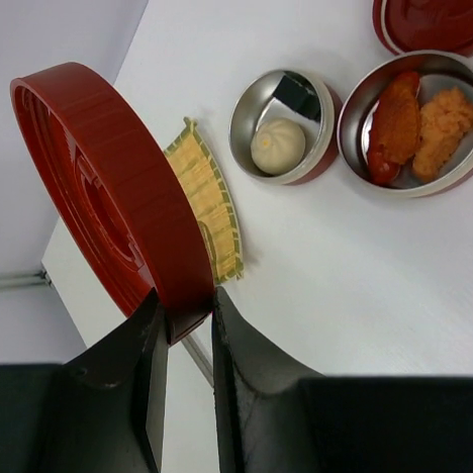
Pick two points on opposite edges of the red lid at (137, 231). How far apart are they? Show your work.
True size ≈ 9.4 cm
Opposite edges: (47, 68), (191, 328)
Size in the image = √((191 - 47)² + (328 - 68)²) = 297 px
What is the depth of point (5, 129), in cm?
63.3
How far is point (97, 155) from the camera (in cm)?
10.5
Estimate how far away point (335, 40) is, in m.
0.403
